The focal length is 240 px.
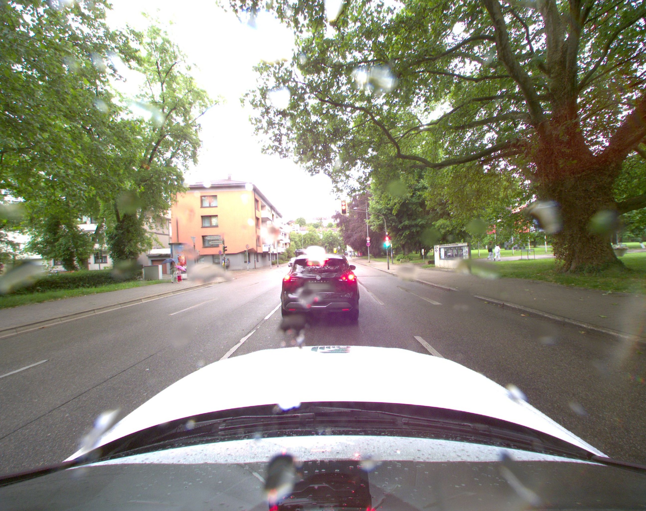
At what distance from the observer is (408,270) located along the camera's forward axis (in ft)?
66.0

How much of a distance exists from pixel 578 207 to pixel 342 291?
10.1 meters

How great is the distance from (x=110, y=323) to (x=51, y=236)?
17.7 meters

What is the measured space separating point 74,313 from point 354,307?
892 cm

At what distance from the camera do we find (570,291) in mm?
7375

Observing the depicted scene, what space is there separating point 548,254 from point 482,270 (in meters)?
4.34

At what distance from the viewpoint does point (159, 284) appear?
1561cm

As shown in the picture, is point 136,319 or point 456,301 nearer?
point 136,319

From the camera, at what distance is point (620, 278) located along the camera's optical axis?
7894 millimetres

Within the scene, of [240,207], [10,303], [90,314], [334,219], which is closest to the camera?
[90,314]

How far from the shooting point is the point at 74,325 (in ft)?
21.5

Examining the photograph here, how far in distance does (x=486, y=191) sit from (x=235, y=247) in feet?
97.1

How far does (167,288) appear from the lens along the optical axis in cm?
1325

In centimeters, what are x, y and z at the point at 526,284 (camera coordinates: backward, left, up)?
(-916, -753, -113)

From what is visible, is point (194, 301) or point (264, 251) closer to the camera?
point (194, 301)

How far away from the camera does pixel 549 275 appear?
31.8 ft

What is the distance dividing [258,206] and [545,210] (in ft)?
117

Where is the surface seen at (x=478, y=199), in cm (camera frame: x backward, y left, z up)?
(-1646, -1028, 367)

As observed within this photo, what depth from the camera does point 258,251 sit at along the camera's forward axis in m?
36.2

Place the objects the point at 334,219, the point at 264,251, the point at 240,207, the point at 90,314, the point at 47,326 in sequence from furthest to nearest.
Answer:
the point at 334,219, the point at 264,251, the point at 240,207, the point at 90,314, the point at 47,326

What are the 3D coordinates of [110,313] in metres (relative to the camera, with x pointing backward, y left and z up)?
(-8.16, 7.32, -1.98)

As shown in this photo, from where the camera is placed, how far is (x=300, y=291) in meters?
5.26

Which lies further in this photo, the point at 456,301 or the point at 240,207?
the point at 240,207
